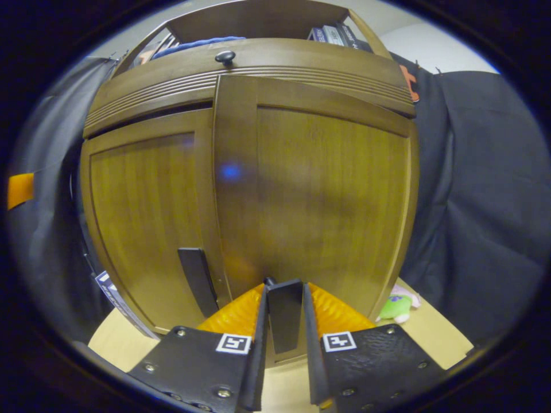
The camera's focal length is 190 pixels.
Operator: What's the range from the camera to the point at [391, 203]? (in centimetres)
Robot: 20.9cm
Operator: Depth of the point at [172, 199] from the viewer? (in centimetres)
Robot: 20.4cm
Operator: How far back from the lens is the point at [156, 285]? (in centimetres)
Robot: 24.1cm
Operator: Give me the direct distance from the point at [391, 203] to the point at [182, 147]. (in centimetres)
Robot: 27.4cm
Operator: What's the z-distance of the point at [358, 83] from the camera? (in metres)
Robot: 0.169m
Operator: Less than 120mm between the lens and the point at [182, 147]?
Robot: No
